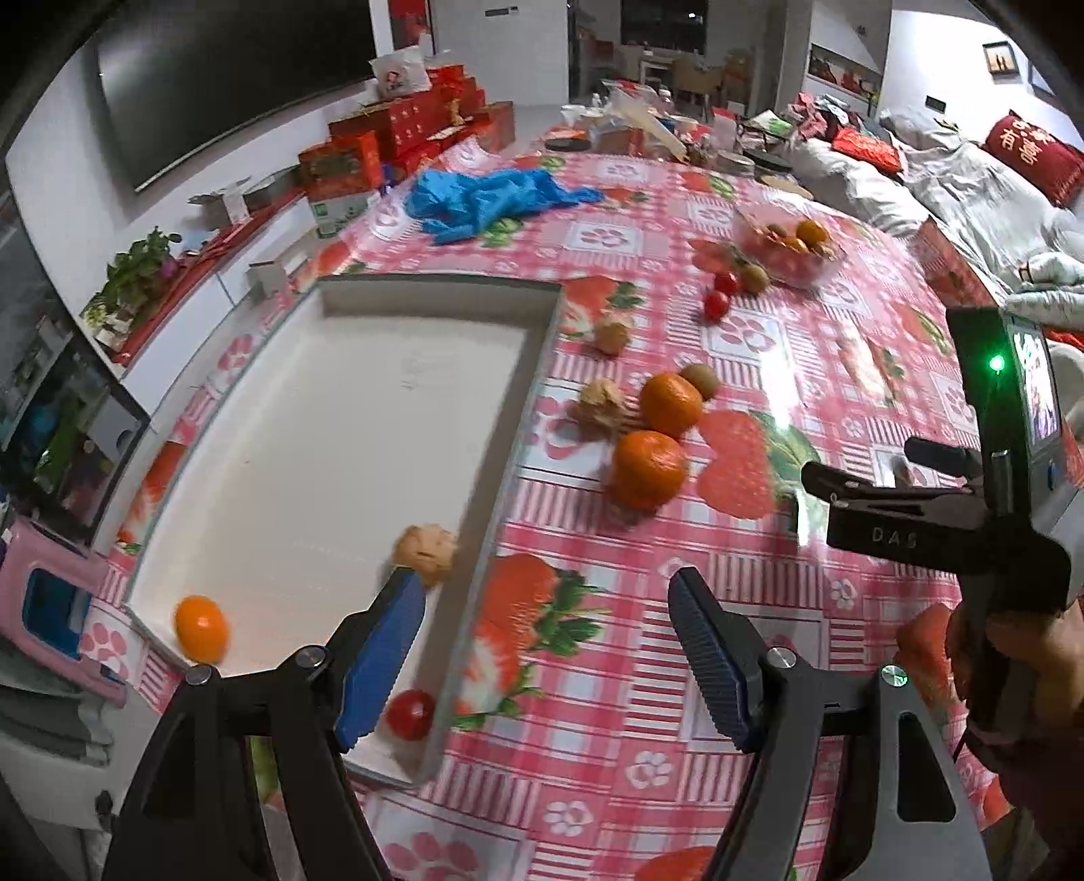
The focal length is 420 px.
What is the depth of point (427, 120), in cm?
159.7
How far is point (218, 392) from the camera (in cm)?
23.6
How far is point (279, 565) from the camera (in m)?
0.191
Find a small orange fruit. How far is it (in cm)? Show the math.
Pixel: (649, 469)
Opposite edges: (644, 511), (654, 432)
Size in the image = sqrt((654 - 644)^2 + (511 - 432)^2) = 80 px
Physical size: about 3.9 cm
Depth = focal length * physical size / size in the image = 420 * 3.9 / 80 = 20.5 cm
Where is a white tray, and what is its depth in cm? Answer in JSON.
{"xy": [385, 408], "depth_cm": 24.8}
